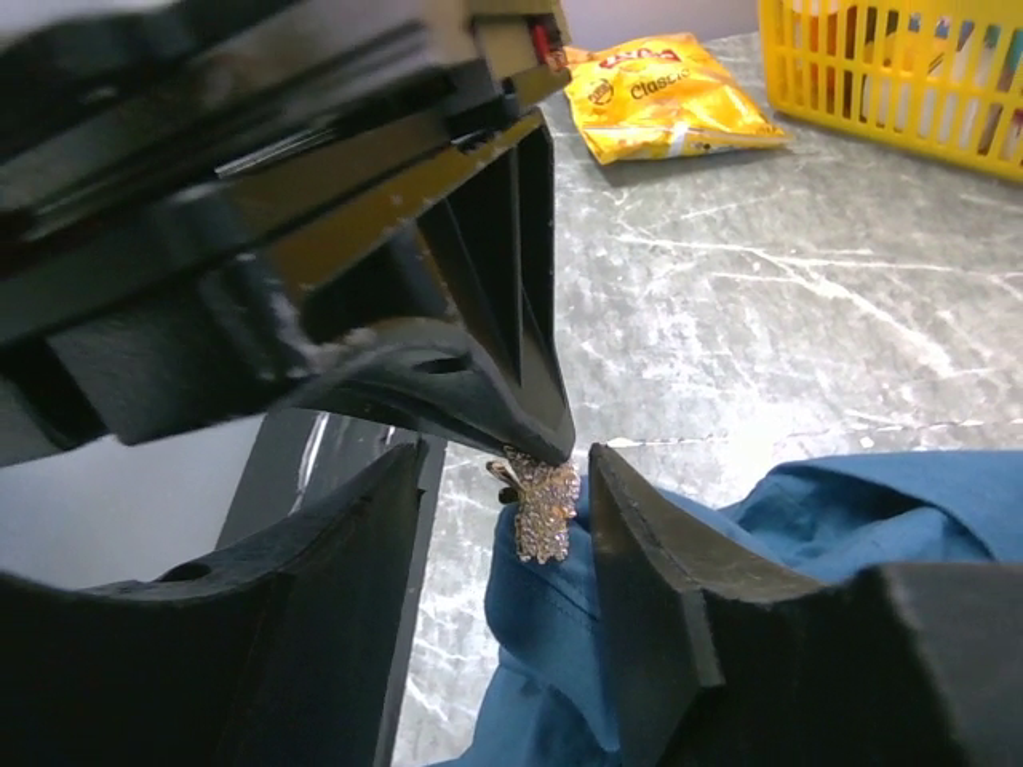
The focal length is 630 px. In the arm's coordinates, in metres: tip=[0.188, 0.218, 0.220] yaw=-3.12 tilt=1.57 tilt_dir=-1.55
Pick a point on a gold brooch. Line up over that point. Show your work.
Gold brooch: at (545, 488)
Going straight down, the gripper lands at: (500, 457)
Offset right in the picture ≈ 0.009 m
Offset up in the picture ≈ -0.004 m
Picture right, in the arm's axes = (cos(yaw), sin(yaw)) = (cos(-3.12), sin(-3.12)) = (-1.000, -0.022)
Picture up, in the arm's axes = (-sin(yaw), cos(yaw)) = (0.022, -1.000)
Move = offset right * picture right + offset up * picture up = 0.009 * (-1.000, -0.022) + (-0.004) * (0.022, -1.000) = (-0.009, 0.004) m
New position = tip + move = (0.188, 0.218) + (-0.009, 0.004) = (0.179, 0.222) m
Distance to move = sqrt((-0.009)^2 + 0.004^2) = 0.010 m
Lined up already (within 0.02 m)? 0.010 < 0.02, so yes
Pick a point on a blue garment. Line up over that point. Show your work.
Blue garment: at (828, 518)
Going straight down, the gripper lands at: (500, 457)
Offset right in the picture ≈ 0.116 m
Offset up in the picture ≈ 0.066 m, ignoring height (the point only appears below the landing spot because of the viewpoint)
Picture right, in the arm's axes = (cos(yaw), sin(yaw)) = (cos(-3.12), sin(-3.12)) = (-1.000, -0.022)
Picture up, in the arm's axes = (-sin(yaw), cos(yaw)) = (0.022, -1.000)
Move = offset right * picture right + offset up * picture up = 0.116 * (-1.000, -0.022) + 0.066 * (0.022, -1.000) = (-0.115, -0.069) m
New position = tip + move = (0.188, 0.218) + (-0.115, -0.069) = (0.073, 0.149) m
Distance to move = sqrt((-0.115)^2 + (-0.069)^2) = 0.134 m
Lined up already (within 0.02 m)? 0.134 >= 0.02, so no
